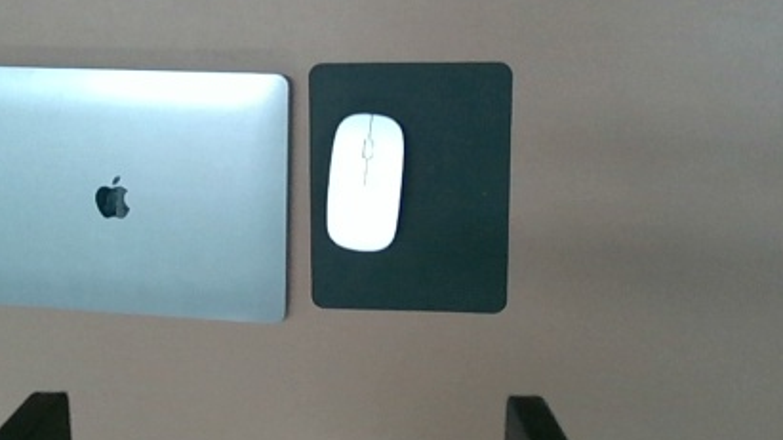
Operator: After rotating the image 180 degrees, is the silver laptop on the right or left of the white mouse?
A) right
B) left
Robot: A
Operator: Is this statement false or true: the white mouse is not to the right of the silver laptop?
A) false
B) true
Robot: A
Operator: If one were laid flat on top of the other, which could completely hide the other from above, the white mouse or the silver laptop?
A) the white mouse
B) the silver laptop
Robot: B
Operator: If someone subtracted the length of the white mouse from the length of the silver laptop and got a negative number, did they make an error?
A) yes
B) no
Robot: A
